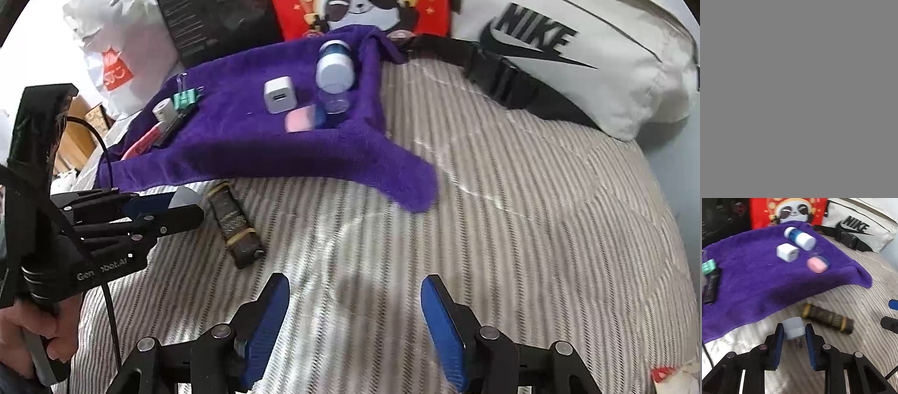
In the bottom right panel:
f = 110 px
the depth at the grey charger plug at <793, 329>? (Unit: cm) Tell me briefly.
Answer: The grey charger plug at <793, 329> sits about 10.8 cm away.
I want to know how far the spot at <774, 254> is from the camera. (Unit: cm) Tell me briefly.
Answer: The spot at <774, 254> sits about 20.6 cm away.
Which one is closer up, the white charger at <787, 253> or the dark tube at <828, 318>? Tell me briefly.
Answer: That would be the dark tube.
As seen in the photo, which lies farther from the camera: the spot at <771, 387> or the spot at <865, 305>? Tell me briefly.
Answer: I'd go with the spot at <865, 305>.
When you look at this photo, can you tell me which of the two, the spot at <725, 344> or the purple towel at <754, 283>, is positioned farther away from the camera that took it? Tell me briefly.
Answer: That would be the purple towel at <754, 283>.
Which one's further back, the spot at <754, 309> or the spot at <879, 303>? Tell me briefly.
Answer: That would be the spot at <879, 303>.
